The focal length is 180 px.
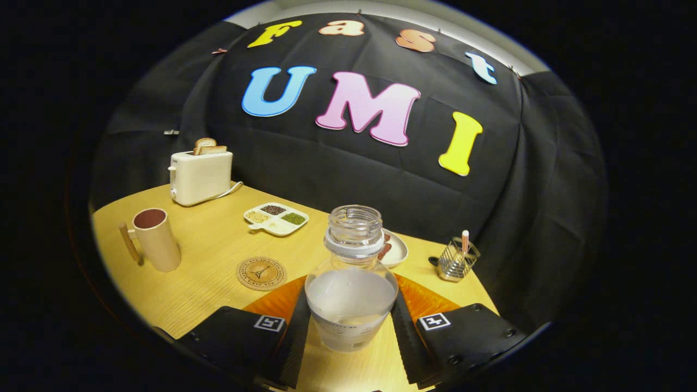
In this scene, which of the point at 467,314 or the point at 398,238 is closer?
the point at 467,314

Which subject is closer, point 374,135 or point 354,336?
point 354,336

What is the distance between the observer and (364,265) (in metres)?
0.099

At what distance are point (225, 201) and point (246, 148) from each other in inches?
11.67

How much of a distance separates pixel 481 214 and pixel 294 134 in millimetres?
902

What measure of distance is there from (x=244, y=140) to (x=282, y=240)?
0.565m

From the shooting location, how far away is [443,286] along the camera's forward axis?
0.352 meters

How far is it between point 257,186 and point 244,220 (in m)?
0.313

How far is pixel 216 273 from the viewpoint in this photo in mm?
217

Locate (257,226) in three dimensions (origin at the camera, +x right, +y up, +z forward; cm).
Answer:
(-23.4, -6.7, 38.8)

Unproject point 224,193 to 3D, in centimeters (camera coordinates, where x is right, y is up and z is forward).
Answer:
(-45.4, 4.2, 51.8)

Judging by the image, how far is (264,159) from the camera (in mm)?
647

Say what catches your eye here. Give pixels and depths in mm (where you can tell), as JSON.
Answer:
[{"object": "wooden table", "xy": [212, 245], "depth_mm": 282}, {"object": "beige cup", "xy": [155, 239]}, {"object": "small dish", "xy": [399, 250], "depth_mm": 458}, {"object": "wire holder", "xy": [458, 260]}, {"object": "cream toaster", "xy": [200, 177], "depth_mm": 381}, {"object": "round wooden coaster", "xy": [261, 274], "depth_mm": 258}]

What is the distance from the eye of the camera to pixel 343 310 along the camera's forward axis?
88 mm

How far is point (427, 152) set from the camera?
0.615m

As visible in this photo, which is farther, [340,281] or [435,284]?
[435,284]

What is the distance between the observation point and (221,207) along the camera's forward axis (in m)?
0.444

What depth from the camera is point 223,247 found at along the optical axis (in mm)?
292
